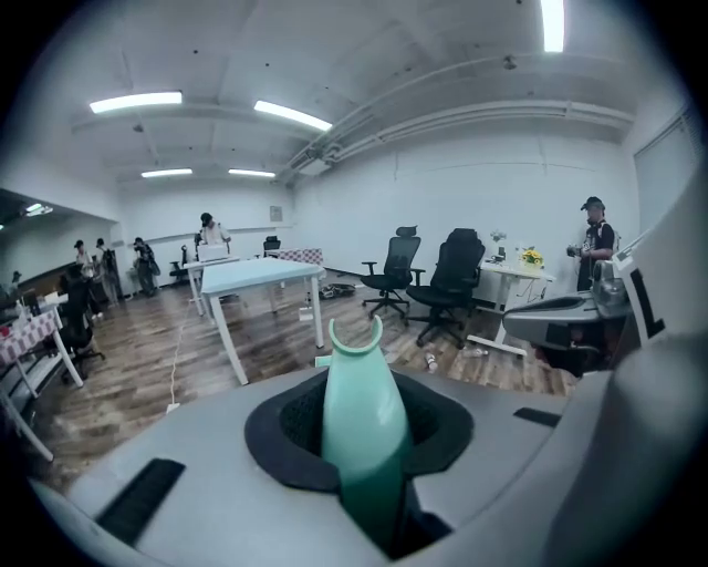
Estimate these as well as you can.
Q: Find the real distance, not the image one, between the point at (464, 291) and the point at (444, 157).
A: The 3D distance between the point at (464, 291) and the point at (444, 157) comes to 2.35 m.
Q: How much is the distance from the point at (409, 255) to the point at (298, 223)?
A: The point at (409, 255) and the point at (298, 223) sit about 5.13 m from each other.
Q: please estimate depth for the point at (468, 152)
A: The z-distance from the camera to the point at (468, 152) is 1.90 m.
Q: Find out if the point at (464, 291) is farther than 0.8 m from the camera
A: yes
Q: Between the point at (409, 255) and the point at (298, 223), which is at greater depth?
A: Of the point at (409, 255) and the point at (298, 223), the one sitting further away is the point at (298, 223).
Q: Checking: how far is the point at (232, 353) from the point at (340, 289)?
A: Straight-line distance, the point at (232, 353) to the point at (340, 289): 2.03 m.
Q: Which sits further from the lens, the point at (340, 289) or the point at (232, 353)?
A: In terms of distance to the camera, between the point at (232, 353) and the point at (340, 289) the larger belongs to the point at (340, 289).
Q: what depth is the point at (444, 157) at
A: The estimated depth of the point at (444, 157) from the camera is 2.20 m.
